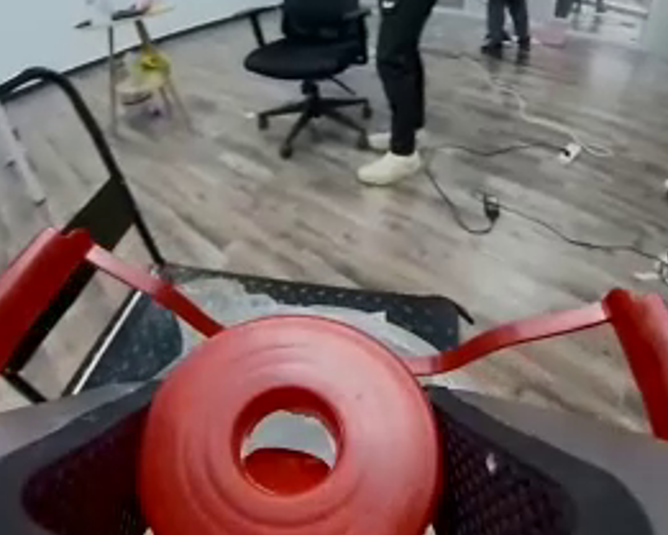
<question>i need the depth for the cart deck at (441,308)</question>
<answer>~3.2 ft</answer>
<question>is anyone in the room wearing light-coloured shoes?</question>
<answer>yes, a person in dark trousers has pale shoes on.</answer>
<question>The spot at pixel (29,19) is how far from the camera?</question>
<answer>~8.3 ft</answer>
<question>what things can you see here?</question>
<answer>a red ring-shaped part with red arms, a black cart, an office chair, people's legs, cables and a small stand</answer>
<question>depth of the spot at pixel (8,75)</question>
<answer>~8.8 ft</answer>
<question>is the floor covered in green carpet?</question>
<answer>no, it's greyish wood-look flooring.</answer>
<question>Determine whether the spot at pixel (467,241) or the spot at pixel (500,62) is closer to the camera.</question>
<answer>the spot at pixel (467,241)</answer>
